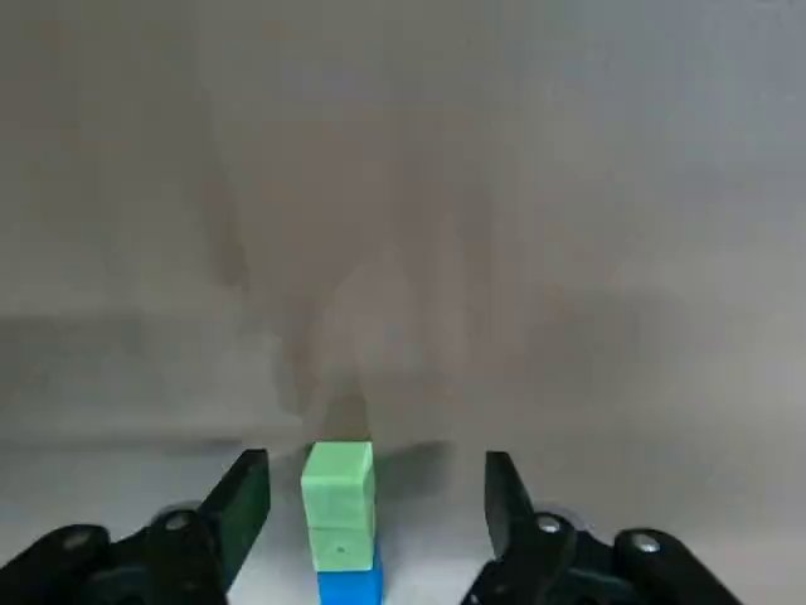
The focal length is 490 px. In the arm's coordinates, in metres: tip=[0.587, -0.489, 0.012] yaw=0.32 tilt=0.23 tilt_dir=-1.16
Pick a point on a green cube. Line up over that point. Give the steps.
Green cube: at (338, 483)
Spot straight below the gripper: (379, 464)
Gap right in the image ≈ -0.011 m
Gap up in the image ≈ 0.004 m
Image right, in the arm's axes = (cos(yaw), sin(yaw)) = (cos(0.32), sin(0.32)) = (0.949, 0.315)
Image up, in the arm's axes = (-sin(yaw), cos(yaw)) = (-0.315, 0.949)
Move = gap right × image right + gap up × image up = -0.011 × (0.949, 0.315) + 0.004 × (-0.315, 0.949) = (-0.012, 0.000) m
Target = tip + move = (0.587, -0.489) + (-0.012, 0.000) = (0.575, -0.489) m
Length of the move = √((-0.012)² + 0.000²) = 0.012 m
Lined up already (within 0.02 m)? 0.012 < 0.02, so yes
